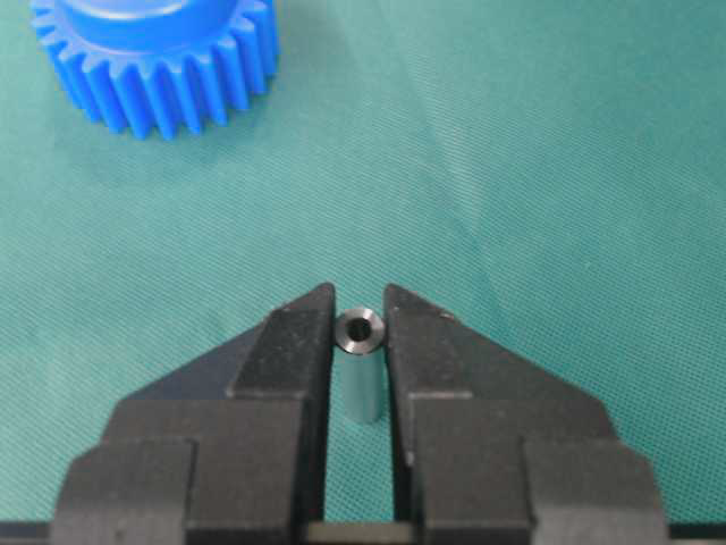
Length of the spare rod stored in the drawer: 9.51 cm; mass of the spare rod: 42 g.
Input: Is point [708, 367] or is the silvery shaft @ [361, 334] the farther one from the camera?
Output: point [708, 367]
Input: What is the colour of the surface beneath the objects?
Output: The surface is green.
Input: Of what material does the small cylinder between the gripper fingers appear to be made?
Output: Shiny metal
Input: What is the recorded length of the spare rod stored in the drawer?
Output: 9.51 cm
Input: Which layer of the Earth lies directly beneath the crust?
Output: The mantle lies directly beneath the Earth's crust.
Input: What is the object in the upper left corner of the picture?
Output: A toothed gear
